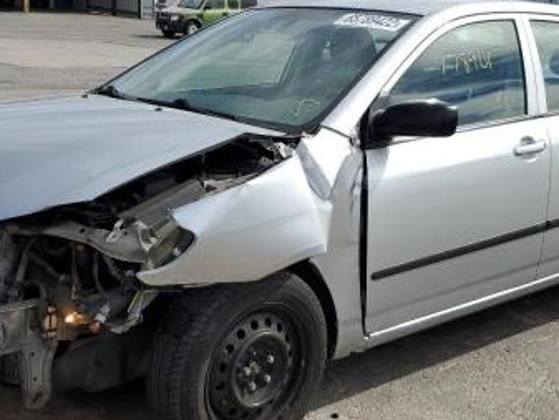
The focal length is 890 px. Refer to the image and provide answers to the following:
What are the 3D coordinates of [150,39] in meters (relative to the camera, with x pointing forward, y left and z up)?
(32.23, 4.72, 6.23)

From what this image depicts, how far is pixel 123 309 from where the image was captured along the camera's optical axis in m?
3.01

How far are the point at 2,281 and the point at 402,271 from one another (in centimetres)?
161

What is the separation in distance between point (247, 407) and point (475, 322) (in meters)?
2.01

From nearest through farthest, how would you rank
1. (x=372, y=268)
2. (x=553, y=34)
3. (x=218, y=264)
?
(x=218, y=264) → (x=372, y=268) → (x=553, y=34)

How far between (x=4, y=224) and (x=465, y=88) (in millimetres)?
2140

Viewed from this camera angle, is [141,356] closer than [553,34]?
Yes

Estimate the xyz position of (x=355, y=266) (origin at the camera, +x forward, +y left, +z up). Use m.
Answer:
(3.53, -0.30, -0.22)

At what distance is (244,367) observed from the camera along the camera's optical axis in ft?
10.8

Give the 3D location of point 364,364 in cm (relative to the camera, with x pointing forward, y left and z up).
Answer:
(431, -41, -74)

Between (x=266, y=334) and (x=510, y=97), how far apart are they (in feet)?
5.87

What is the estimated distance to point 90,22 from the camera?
4117 centimetres

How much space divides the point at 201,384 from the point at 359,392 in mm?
1123

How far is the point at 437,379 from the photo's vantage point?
419cm

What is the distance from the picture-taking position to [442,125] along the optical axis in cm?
342

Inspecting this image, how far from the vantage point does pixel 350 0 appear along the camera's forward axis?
4508 millimetres

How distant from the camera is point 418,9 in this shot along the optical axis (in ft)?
13.5

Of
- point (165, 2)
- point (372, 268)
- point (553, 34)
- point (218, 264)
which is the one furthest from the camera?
point (165, 2)

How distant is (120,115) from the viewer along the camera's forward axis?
3668mm

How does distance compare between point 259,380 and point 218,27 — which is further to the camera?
point 218,27

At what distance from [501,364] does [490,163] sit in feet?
3.48

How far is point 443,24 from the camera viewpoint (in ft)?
13.1

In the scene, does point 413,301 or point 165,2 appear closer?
point 413,301
